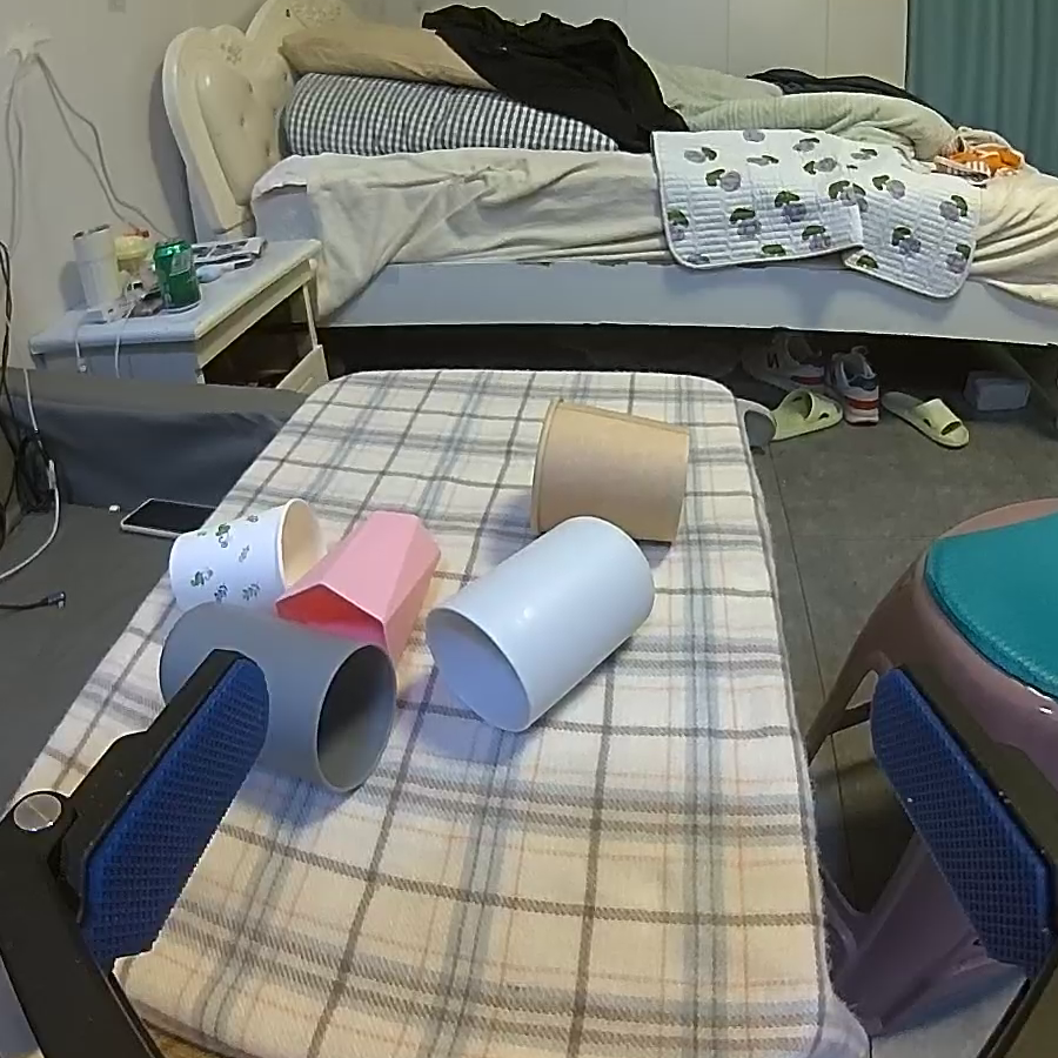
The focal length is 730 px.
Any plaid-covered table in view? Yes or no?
yes

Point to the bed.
(496, 292)

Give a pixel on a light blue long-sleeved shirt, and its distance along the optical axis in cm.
no light blue long-sleeved shirt visible

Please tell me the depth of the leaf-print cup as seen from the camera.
36.2 centimeters

